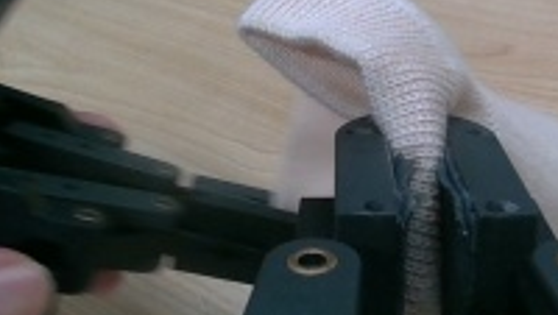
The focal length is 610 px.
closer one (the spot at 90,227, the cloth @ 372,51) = cloth @ 372,51
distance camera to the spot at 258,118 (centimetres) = 29.1
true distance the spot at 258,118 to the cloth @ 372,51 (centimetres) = 19.1
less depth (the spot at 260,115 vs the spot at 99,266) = spot at 99,266
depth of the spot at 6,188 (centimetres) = 14.6
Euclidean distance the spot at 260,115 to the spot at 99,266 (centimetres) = 14.5
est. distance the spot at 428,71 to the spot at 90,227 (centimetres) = 9.3
